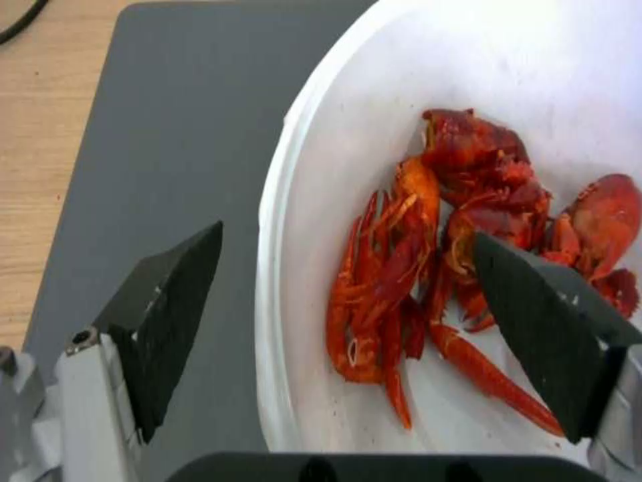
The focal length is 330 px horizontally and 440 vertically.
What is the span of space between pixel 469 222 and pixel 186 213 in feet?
0.567

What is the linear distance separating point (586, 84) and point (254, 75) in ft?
0.713

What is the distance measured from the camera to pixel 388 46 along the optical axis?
150 millimetres

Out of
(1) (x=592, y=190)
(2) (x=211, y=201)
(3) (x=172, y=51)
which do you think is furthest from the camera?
(3) (x=172, y=51)

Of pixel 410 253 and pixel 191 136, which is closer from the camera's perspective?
pixel 410 253

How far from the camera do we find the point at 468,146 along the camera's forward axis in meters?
0.170

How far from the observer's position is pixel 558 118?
17.1cm

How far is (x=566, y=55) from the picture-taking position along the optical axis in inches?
6.25

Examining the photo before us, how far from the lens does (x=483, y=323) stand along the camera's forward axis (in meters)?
0.170

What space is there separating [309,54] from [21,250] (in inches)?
9.03

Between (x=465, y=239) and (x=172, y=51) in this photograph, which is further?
(x=172, y=51)

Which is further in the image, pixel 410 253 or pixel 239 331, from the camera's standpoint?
pixel 239 331

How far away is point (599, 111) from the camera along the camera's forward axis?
0.162m

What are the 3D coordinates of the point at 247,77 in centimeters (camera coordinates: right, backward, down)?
(-5.9, -26.1, -10.0)

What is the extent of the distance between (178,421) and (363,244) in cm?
12.0

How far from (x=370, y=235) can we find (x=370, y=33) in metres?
0.071

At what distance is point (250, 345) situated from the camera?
0.186 meters

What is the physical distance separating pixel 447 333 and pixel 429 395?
2.7 centimetres

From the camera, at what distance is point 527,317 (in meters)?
0.097

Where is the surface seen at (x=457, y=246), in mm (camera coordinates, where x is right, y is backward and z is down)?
(68, -160, 2)

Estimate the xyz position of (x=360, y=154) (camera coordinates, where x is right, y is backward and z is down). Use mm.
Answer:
(20, -161, -33)

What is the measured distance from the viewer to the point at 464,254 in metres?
0.159

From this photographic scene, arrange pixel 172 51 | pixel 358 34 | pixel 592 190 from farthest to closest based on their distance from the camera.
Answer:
1. pixel 172 51
2. pixel 592 190
3. pixel 358 34
